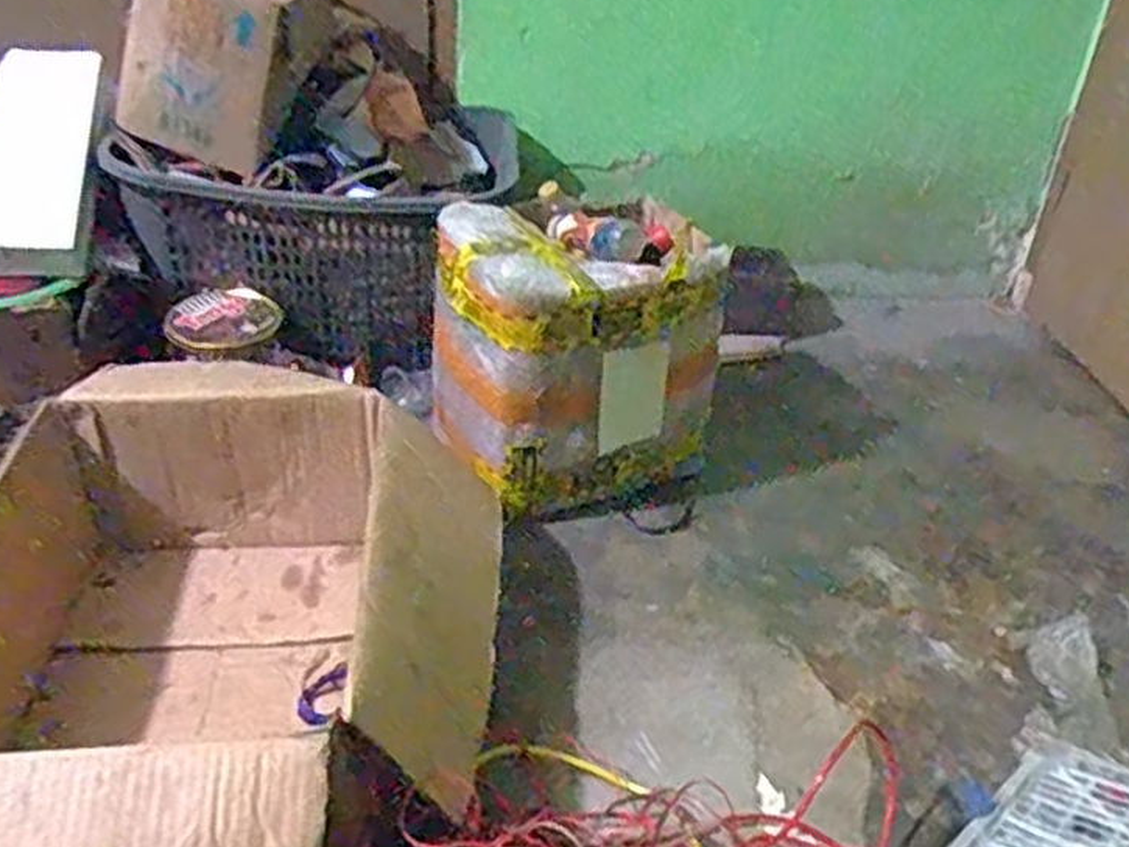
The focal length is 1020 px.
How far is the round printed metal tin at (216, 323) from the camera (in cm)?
142.7
